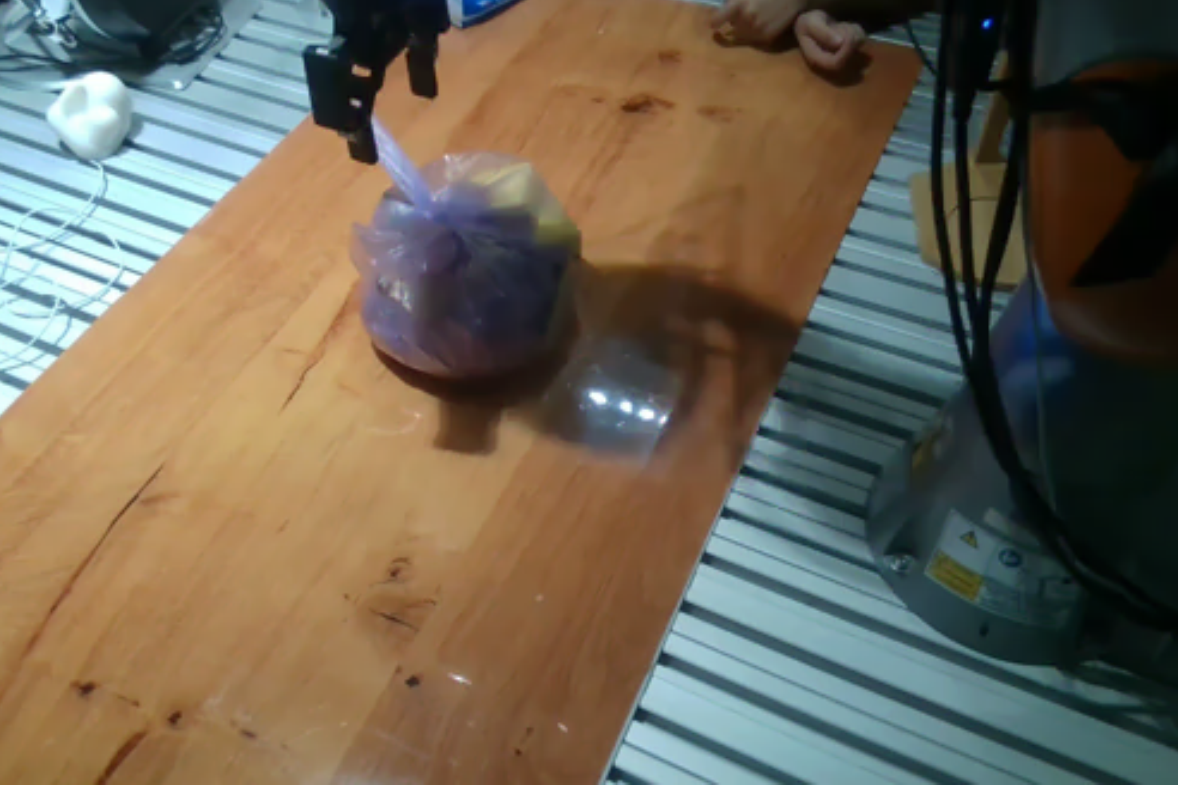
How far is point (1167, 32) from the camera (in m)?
0.457
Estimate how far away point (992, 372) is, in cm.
69.0
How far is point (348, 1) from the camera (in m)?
0.721
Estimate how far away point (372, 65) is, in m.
0.761
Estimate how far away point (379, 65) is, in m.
0.764
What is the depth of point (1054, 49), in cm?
49.0
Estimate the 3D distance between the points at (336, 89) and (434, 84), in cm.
12.8
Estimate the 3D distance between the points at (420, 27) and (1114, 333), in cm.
50.6
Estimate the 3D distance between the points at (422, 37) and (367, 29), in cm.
6.3
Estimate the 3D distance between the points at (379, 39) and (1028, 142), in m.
0.431
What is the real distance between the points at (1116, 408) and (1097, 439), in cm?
11.5
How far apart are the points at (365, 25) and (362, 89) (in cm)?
4.5
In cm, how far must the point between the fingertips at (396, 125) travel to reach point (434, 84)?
4.4
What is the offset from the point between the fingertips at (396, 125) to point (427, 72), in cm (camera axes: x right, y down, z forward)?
2.4, -4.0, 0.1
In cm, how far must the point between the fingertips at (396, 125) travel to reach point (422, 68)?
4.8
